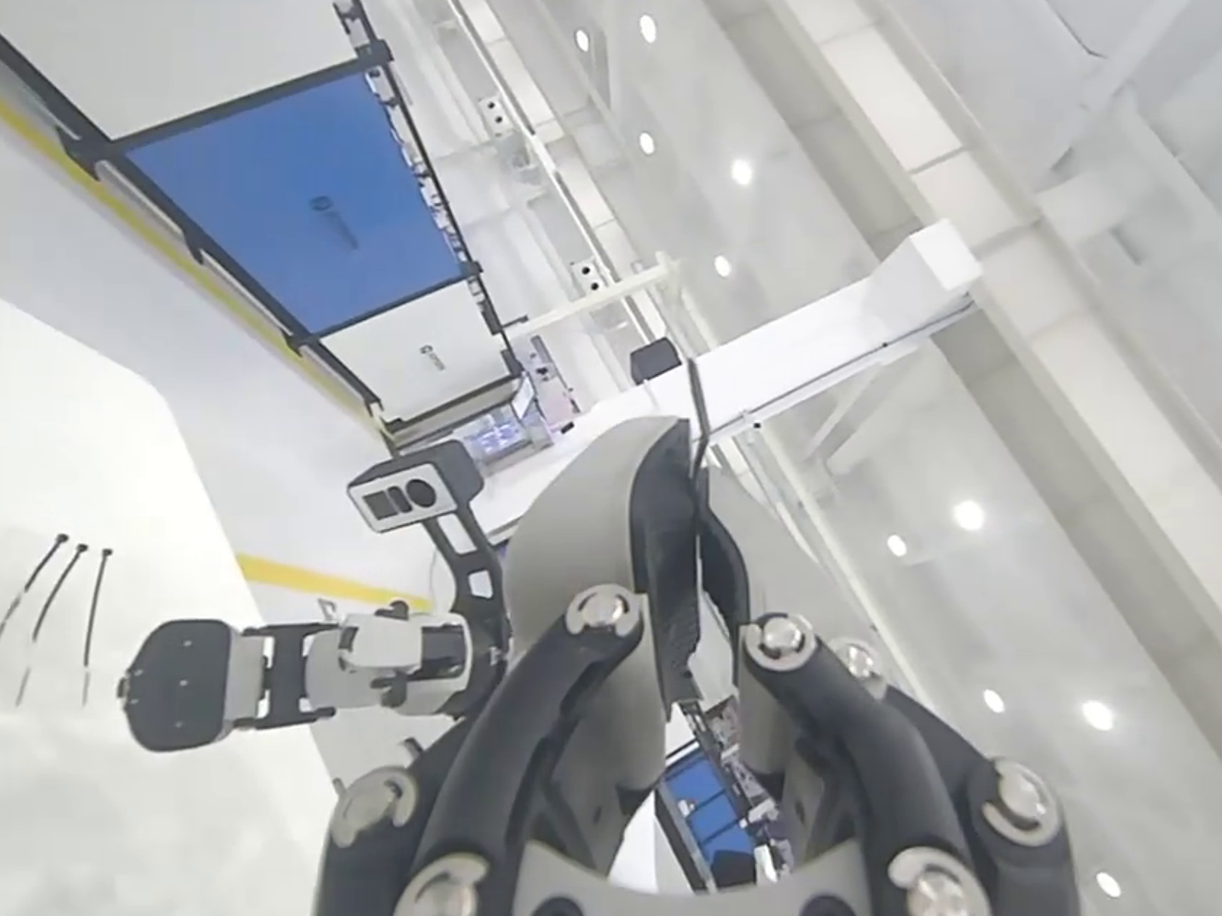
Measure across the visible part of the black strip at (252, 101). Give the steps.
True size ≈ 83.2 cm
Endpoints: (123, 151), (388, 50)
Size in pixels = √((388 − 123)² + (151 − 50)²) = 284 px
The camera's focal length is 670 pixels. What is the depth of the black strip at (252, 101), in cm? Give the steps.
Depth = focal length × true size / size in pixels = 670 × 83.2 / 284 = 196.3 cm
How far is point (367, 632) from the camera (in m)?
0.342
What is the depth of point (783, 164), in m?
3.995
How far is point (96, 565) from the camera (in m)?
0.503
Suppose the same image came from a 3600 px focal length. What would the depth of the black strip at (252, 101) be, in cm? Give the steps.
Depth = focal length × true size / size in pixels = 3600 × 83.2 / 284 = 1054.6 cm
